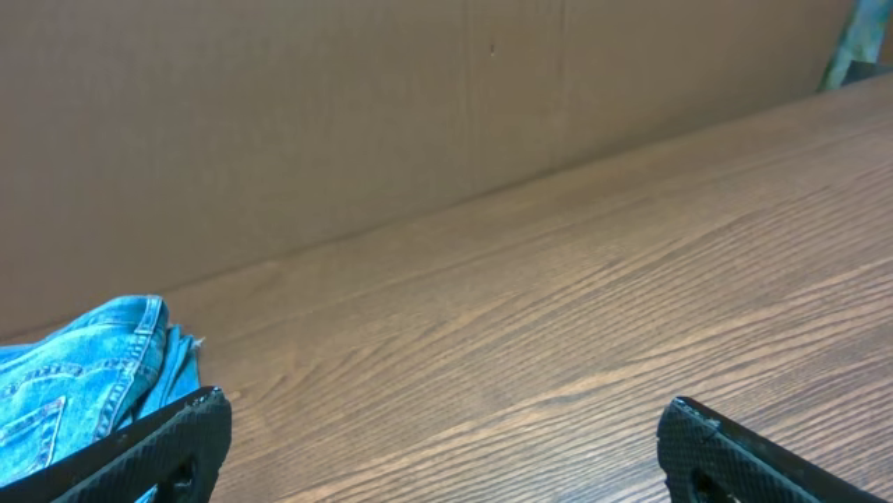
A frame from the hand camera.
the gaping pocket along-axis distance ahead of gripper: 0.15 metres
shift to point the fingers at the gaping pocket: 0.29 metres left, 0.18 metres down
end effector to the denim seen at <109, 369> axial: 0.20 metres
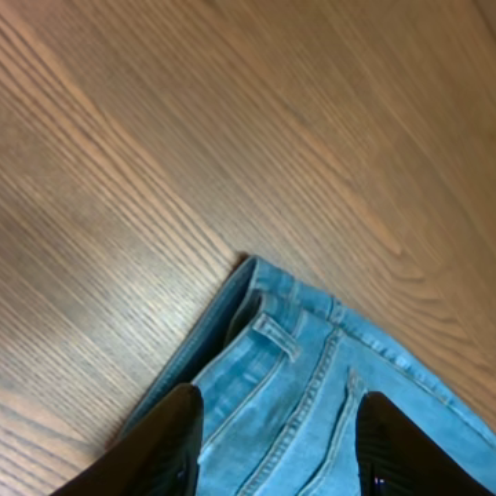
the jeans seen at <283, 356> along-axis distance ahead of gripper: 0.18 metres
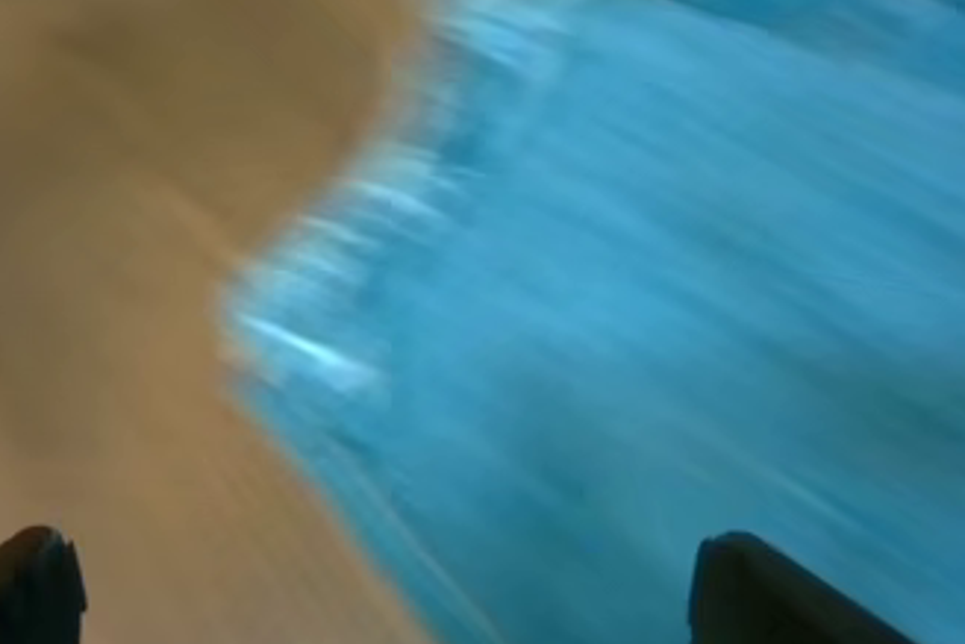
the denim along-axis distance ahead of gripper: 0.14 metres
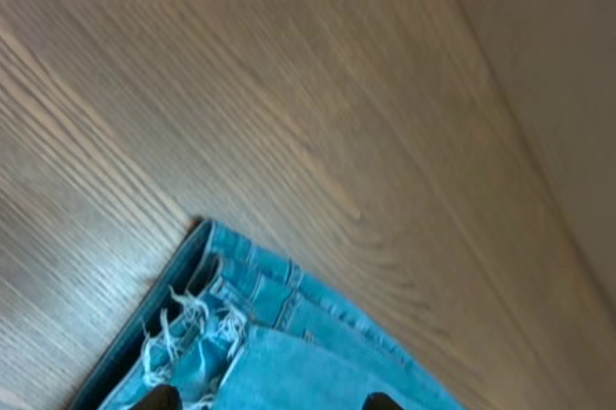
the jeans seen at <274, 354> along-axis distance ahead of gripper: 0.18 metres
